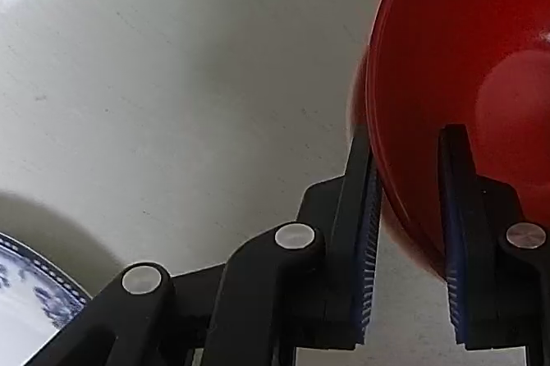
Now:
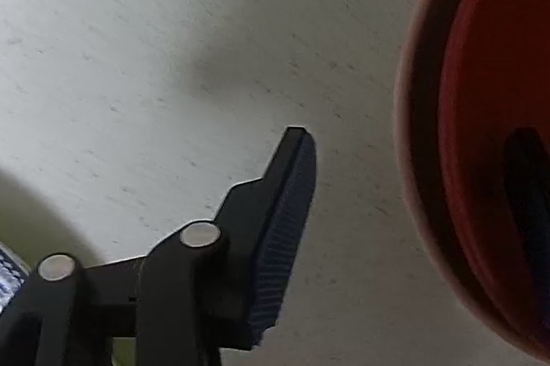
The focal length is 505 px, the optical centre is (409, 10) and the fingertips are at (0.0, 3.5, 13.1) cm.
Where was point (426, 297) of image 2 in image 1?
[394, 306]
